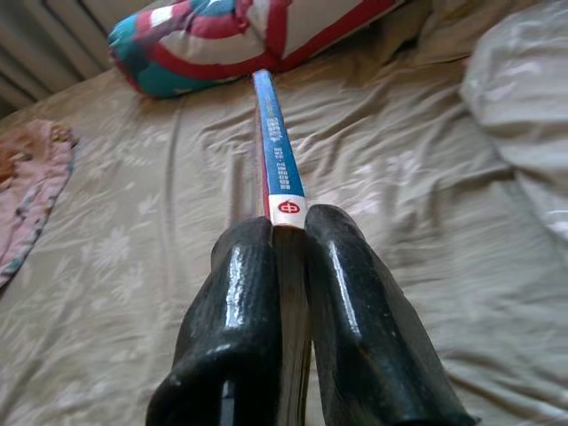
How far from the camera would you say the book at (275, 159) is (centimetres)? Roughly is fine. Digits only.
12
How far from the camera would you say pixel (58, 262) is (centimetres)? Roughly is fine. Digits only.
68
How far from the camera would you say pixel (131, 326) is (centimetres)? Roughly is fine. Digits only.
51
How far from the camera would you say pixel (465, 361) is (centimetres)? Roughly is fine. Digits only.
32
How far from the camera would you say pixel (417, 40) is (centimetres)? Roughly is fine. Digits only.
64
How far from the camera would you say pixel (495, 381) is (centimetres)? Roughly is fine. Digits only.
31
